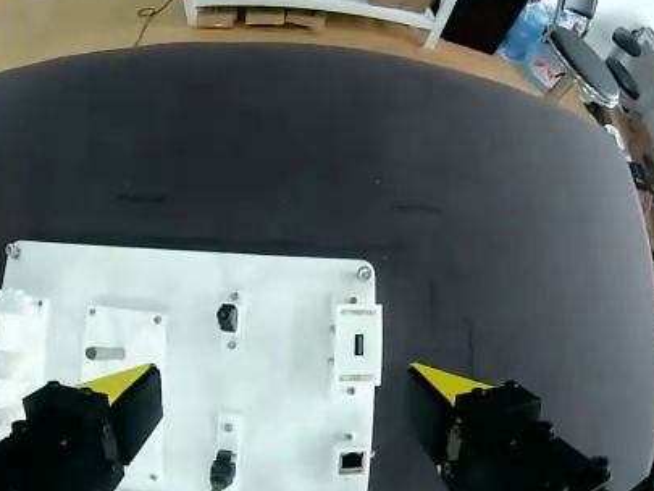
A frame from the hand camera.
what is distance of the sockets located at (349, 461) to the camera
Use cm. 17.9 cm
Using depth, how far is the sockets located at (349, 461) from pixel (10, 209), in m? 0.340 m
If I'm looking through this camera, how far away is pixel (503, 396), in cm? 7.7 cm
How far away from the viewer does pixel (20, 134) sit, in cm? 22.5 cm
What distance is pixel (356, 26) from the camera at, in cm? 126.4 cm
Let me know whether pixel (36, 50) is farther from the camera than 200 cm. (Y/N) N
